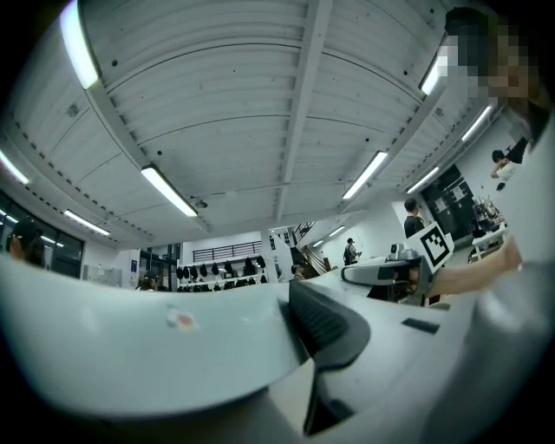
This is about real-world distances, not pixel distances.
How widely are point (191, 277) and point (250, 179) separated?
93.77 inches

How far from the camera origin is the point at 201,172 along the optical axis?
5.634 ft

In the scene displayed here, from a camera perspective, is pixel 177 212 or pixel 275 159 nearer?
pixel 275 159

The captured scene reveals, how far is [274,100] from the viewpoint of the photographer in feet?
3.489

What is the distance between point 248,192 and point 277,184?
0.566m

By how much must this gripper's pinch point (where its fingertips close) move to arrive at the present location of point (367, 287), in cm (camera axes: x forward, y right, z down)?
(6.2, 13.6, 5.4)

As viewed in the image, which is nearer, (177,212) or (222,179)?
(222,179)

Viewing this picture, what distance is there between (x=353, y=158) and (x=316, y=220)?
2.099 meters

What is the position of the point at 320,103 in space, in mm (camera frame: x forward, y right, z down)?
(1135, 481, -1321)

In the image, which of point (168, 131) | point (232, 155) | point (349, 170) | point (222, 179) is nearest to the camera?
point (168, 131)

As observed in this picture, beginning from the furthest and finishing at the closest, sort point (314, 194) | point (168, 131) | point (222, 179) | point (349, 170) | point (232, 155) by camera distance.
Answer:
1. point (314, 194)
2. point (349, 170)
3. point (222, 179)
4. point (232, 155)
5. point (168, 131)

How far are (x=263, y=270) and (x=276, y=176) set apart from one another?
1909 mm

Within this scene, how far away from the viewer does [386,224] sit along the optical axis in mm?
3399

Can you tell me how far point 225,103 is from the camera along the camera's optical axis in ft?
3.251

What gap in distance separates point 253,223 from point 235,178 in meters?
1.745

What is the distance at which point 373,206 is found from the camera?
3.803 m

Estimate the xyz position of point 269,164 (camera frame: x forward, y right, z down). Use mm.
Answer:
(1904, -128, -867)

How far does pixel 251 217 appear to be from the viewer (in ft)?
11.192

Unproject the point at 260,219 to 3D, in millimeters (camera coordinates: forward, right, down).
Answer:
(3625, -478, -25)

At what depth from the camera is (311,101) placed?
3.634 feet

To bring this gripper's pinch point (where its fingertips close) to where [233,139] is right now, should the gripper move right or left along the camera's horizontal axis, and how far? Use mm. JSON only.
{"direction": "left", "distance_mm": 544}

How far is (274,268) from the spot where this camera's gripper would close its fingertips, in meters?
3.261

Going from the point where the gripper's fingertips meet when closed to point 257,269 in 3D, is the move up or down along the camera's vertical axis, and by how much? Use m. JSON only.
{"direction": "down", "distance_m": 1.005}

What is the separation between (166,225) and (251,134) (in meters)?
3.093

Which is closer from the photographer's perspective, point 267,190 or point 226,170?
point 226,170

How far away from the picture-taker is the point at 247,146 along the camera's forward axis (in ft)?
5.040

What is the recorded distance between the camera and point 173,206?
222.2 centimetres
